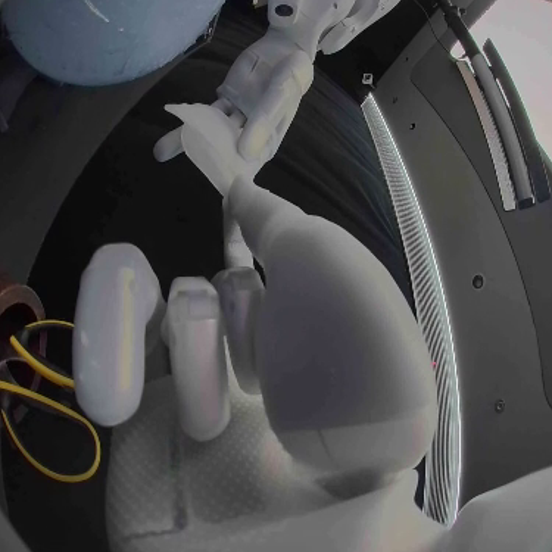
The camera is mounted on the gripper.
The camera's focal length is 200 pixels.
- Depth estimate for point column 212, row 237, please.
A. 0.640 meters
B. 0.146 meters
C. 0.306 meters
D. 1.340 meters
- A.
- Compute the depth of point column 399, row 131 in camera coordinates.
A. 1.090 meters
B. 1.703 meters
C. 2.660 meters
- B.
- Estimate how far point column 212, row 237 lies from point column 434, row 125 in the physical scene.
A. 3.329 meters
B. 8.744 meters
C. 5.395 meters
D. 2.054 meters
- D.
- What is the distance between point column 298, row 199 and point column 452, row 206, measured point to point?
A. 2.459 meters
B. 1.252 meters
- B.
- Estimate, in the real 3D scene, the distance from point column 142, row 153 to point column 399, row 131.
A. 1.422 meters
B. 2.374 meters
C. 3.964 meters
- B.
